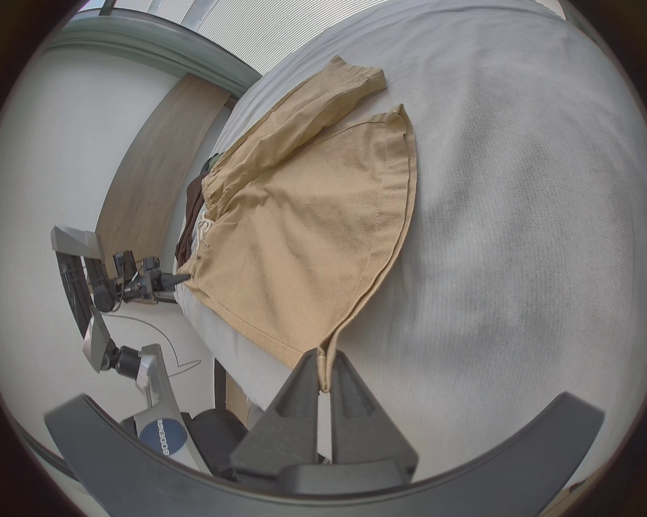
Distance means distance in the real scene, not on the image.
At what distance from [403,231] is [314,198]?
9.2 cm

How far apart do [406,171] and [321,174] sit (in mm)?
91

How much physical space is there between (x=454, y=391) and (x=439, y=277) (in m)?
0.078

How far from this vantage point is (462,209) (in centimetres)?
9.9

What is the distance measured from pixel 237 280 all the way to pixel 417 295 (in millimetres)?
227

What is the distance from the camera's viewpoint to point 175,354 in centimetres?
80.1

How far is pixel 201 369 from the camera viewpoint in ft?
3.037

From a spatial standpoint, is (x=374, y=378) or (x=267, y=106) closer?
(x=374, y=378)

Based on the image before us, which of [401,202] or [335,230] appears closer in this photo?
[401,202]

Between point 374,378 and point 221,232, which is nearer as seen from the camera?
point 374,378

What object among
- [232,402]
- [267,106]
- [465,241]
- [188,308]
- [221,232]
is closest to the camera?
[465,241]

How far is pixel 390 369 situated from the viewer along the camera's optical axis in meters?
0.110

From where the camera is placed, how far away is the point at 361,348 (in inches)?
5.01

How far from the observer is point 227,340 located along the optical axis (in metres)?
0.264

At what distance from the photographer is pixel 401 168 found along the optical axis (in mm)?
128

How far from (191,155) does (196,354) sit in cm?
125.7

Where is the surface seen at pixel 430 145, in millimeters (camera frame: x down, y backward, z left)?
(-97, -120, -92)

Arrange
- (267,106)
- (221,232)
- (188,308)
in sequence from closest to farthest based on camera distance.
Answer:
1. (221,232)
2. (267,106)
3. (188,308)

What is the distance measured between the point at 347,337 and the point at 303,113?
0.258m

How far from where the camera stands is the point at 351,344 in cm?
13.3

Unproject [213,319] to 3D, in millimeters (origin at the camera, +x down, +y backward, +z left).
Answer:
(127, -319, 228)

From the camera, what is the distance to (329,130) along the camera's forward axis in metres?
0.189

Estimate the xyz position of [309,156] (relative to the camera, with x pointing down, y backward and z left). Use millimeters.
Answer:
(-129, -200, 16)
